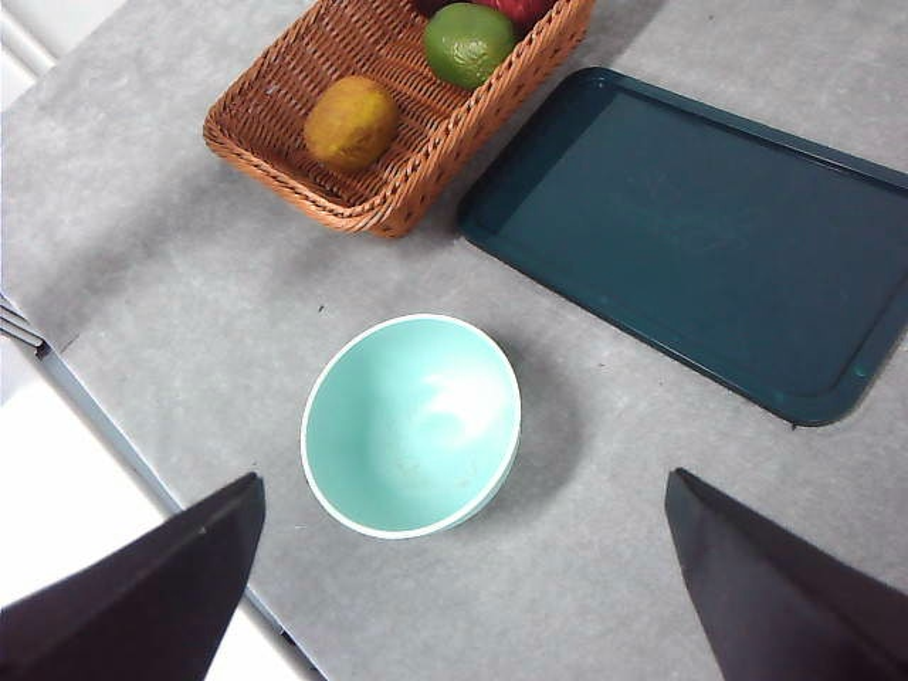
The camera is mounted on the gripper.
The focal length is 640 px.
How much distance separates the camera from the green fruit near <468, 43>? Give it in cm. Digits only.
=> 43.9
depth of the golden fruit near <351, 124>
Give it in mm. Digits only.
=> 446
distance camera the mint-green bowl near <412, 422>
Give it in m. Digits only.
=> 0.388
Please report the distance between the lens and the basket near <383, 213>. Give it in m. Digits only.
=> 0.390
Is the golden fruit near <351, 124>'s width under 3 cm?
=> no
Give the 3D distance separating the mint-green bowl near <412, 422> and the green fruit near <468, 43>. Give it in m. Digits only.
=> 0.260
